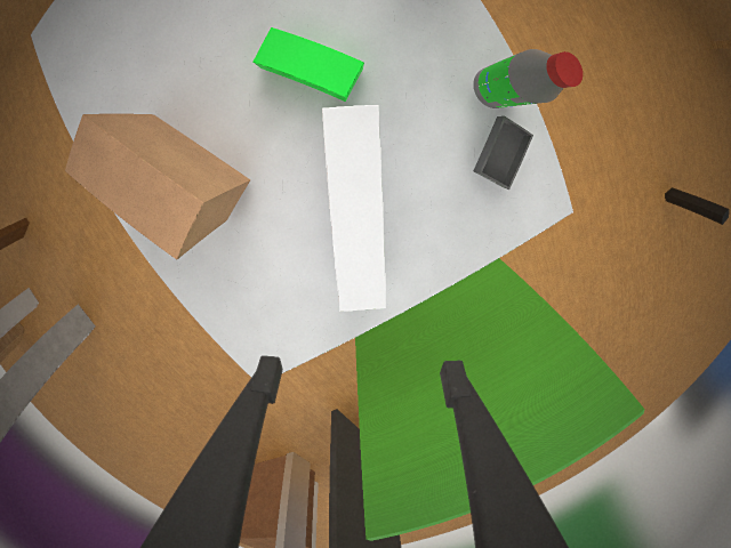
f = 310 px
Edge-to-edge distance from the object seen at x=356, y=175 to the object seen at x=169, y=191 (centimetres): 9.5 cm
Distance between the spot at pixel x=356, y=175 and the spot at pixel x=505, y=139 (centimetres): 19.7 cm
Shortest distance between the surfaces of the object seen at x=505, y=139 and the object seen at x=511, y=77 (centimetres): 1.0 cm
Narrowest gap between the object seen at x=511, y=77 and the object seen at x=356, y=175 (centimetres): 12.4 cm
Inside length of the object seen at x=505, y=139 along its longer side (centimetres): 7.2 cm
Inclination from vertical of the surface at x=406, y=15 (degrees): 90 deg
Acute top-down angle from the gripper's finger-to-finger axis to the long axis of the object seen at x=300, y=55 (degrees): 25 deg
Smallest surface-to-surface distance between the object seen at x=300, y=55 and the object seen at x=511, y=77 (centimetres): 13.0 cm
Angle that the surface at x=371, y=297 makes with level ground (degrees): 0 deg
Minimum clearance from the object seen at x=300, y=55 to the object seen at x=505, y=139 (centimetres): 16.6 cm
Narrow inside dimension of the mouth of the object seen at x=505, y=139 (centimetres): 4.1 cm
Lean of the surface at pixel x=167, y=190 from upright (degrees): 90 deg
